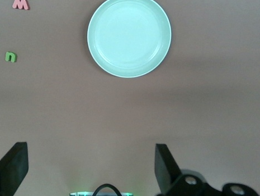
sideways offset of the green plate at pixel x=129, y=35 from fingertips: right 2.7 inches
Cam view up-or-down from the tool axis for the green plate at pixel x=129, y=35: up
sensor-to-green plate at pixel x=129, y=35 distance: 20.9 inches
